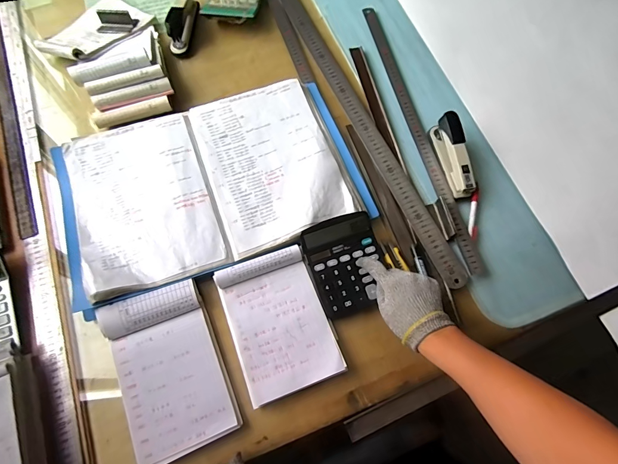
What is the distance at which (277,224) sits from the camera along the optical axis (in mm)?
553

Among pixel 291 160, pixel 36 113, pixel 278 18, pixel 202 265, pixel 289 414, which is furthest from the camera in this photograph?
pixel 278 18

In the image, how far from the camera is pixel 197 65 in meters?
0.724

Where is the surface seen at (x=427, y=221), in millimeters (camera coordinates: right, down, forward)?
(199, -17, 581)

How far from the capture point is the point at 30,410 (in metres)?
0.454

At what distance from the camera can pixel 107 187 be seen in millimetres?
572

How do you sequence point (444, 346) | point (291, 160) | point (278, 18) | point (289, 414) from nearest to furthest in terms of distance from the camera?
point (444, 346)
point (289, 414)
point (291, 160)
point (278, 18)

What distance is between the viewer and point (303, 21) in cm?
77.7

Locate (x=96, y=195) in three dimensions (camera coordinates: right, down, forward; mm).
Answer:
(-347, -58, 566)

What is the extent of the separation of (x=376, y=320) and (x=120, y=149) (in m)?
0.518

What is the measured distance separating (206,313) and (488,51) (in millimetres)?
780

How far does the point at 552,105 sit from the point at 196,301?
0.749 m

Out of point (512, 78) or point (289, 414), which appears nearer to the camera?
point (289, 414)

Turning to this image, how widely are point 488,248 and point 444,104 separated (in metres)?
0.299

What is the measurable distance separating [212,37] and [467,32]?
55.5 centimetres

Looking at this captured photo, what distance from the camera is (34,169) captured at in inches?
24.36

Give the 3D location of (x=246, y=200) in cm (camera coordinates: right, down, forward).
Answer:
(-10.4, -5.0, 57.2)

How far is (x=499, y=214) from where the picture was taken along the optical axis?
1.941 ft

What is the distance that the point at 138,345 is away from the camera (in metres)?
0.485

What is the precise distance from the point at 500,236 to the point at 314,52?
0.511 metres

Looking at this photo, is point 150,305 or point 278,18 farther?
point 278,18

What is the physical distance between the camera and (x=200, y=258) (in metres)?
0.530

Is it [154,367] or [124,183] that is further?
[124,183]
